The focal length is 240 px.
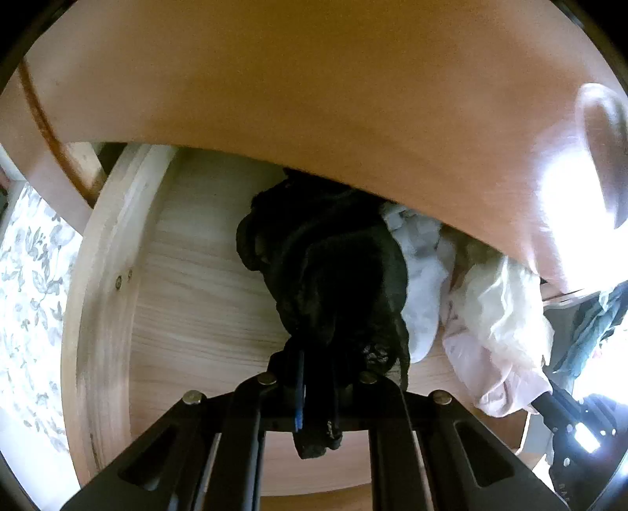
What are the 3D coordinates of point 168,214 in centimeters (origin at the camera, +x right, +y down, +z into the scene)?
(-8.9, -3.4, 12.6)

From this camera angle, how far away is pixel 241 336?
0.418ft

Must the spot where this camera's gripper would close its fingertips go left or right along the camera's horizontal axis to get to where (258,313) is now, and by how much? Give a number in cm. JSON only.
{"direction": "left", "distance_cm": 3.1}

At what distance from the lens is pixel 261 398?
71 millimetres

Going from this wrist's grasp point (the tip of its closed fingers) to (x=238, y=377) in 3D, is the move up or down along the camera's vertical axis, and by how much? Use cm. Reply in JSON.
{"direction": "down", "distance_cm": 2.6}

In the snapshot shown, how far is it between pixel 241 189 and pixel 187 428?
0.137m

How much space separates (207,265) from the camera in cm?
12.8

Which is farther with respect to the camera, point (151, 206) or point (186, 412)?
point (151, 206)

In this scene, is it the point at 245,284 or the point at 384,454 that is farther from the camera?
the point at 245,284

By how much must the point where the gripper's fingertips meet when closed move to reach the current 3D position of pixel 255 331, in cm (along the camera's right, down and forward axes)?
(-3.3, 0.0, 0.1)

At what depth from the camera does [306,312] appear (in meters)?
0.097

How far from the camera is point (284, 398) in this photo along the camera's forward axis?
0.074 metres

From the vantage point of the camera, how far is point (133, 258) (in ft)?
0.372

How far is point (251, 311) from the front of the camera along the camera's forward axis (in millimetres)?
132

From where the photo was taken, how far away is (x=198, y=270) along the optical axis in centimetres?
12.5

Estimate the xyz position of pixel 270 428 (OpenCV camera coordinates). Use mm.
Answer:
(-14, 51, 65)

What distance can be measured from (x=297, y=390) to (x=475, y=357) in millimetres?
145

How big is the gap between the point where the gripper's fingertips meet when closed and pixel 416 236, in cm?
8.4

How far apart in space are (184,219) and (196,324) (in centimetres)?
6.3

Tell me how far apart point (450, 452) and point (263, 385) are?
0.064 metres

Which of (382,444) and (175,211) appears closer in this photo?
(382,444)

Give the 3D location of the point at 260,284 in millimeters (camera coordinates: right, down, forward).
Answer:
(-30, 8, 137)

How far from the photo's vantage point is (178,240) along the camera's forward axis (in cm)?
12.5

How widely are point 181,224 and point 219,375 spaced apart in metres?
0.091

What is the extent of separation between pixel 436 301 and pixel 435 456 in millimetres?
107
